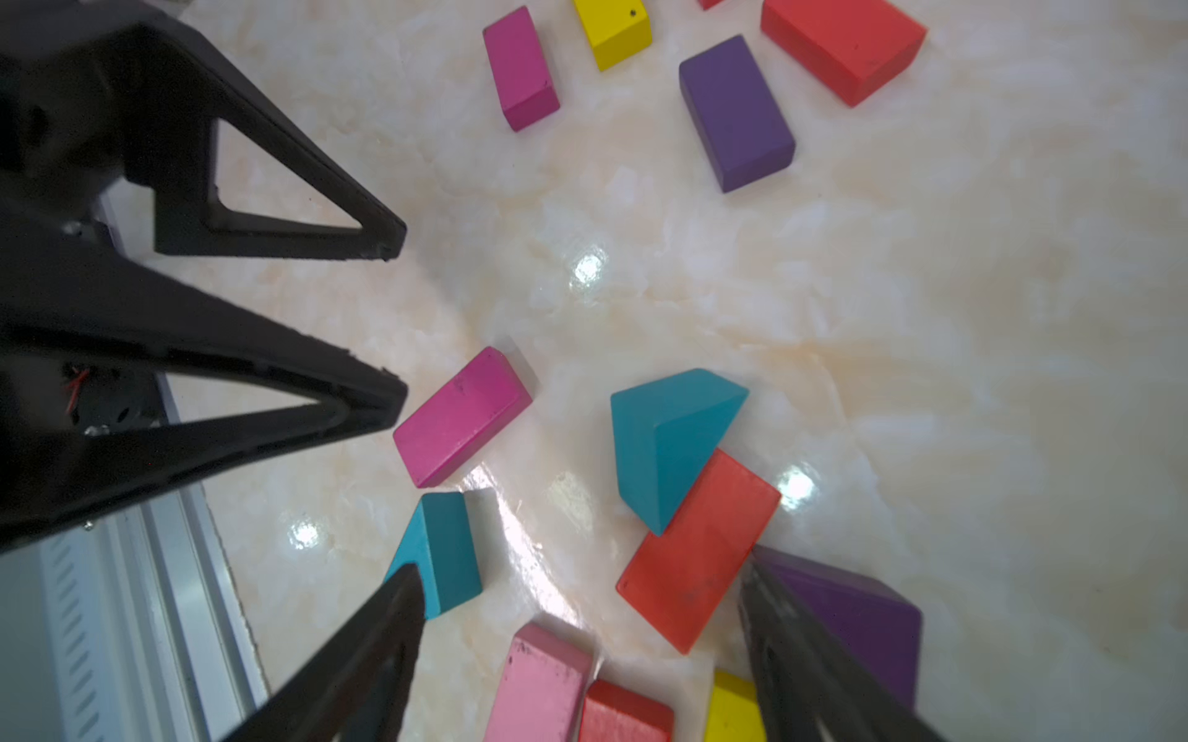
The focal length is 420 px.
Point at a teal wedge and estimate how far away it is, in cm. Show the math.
Pixel: (443, 553)
Opposite edges: (391, 564), (475, 548)
Size in the image = sqrt((475 - 391)^2 + (564 - 548)^2) = 86 px
Actual size ≈ 3.2 cm
Depth = focal length * actual size / size in the image = 420 * 3.2 / 86 = 15.6 cm
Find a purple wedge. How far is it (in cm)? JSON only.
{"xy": [855, 610], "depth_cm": 11.2}
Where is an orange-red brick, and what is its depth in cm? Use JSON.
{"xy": [701, 553], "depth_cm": 13.9}
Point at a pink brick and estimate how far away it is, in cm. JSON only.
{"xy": [543, 687], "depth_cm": 14.1}
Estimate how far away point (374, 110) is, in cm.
26.0
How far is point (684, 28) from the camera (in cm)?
20.8
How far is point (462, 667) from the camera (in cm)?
16.7
